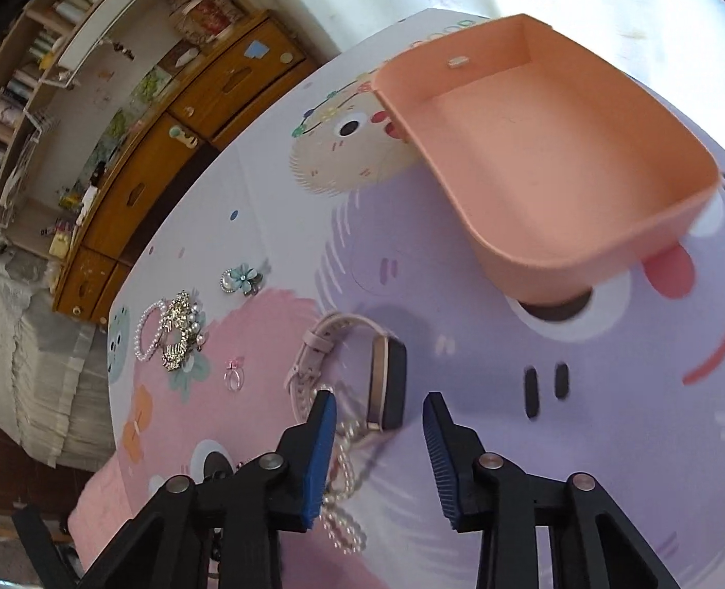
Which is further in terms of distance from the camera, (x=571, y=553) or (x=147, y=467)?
(x=147, y=467)

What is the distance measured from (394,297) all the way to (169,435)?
0.759 feet

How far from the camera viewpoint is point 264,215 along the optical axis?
0.239 meters

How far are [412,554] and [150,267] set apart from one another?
40.3cm

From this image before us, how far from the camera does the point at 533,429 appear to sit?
0.363ft

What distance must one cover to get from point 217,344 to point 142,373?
148 millimetres

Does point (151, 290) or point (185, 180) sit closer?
point (151, 290)

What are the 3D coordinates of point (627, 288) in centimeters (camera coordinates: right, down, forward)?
(12.0, -0.6, 10.7)

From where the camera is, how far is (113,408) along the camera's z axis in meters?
0.305

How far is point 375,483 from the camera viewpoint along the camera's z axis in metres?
0.134

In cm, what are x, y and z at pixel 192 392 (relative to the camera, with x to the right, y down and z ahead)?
(-13.6, 7.5, 21.9)

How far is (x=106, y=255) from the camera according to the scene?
0.786 meters

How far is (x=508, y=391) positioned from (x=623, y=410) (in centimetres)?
5.5

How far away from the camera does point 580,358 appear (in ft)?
0.362

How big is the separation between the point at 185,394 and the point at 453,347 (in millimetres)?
214

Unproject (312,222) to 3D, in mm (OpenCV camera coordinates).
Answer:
(-33, -48, 209)

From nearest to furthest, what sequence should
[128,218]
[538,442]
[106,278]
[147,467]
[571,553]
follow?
[571,553]
[538,442]
[147,467]
[128,218]
[106,278]

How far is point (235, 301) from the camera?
0.731ft

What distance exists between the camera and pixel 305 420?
6.30 inches

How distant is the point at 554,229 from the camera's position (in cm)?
13.3

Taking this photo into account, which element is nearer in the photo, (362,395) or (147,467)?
(362,395)

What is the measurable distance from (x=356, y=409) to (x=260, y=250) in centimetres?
13.7

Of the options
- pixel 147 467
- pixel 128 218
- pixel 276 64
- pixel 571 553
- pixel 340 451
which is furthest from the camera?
pixel 128 218
